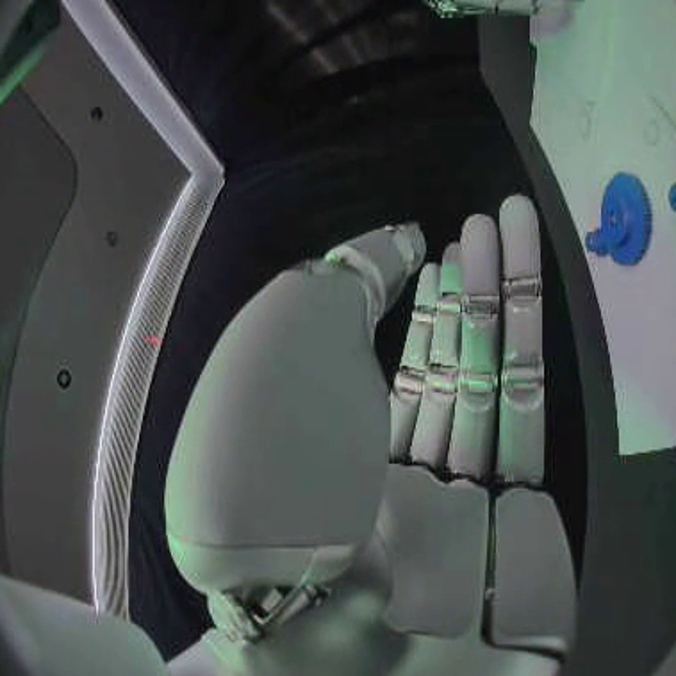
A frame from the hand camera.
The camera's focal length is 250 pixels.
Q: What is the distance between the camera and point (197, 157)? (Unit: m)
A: 1.473
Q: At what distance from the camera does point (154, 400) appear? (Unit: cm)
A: 119.6
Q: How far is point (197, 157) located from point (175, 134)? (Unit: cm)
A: 23.2
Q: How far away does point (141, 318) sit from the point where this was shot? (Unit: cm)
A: 119.0
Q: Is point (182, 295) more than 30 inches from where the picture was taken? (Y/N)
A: Y.
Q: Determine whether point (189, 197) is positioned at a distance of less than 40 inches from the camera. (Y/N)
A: N.
